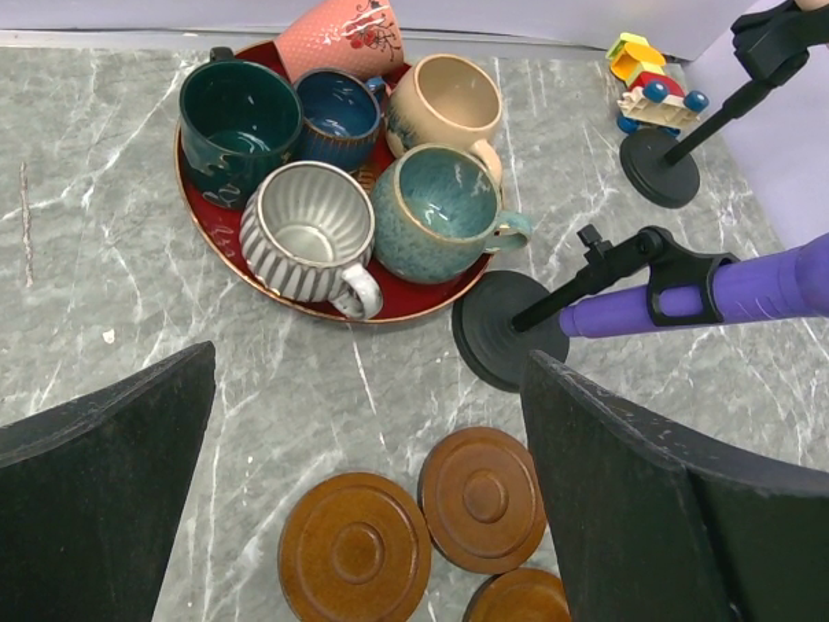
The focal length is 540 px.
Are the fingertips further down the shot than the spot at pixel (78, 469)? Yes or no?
no
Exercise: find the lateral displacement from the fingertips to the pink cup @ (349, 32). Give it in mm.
left: 33 mm
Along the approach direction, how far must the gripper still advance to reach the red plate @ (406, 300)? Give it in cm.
about 21.2 cm
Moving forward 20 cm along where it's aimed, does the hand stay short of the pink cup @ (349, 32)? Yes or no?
yes
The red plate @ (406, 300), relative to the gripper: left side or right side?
right
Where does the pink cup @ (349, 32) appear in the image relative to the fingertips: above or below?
above
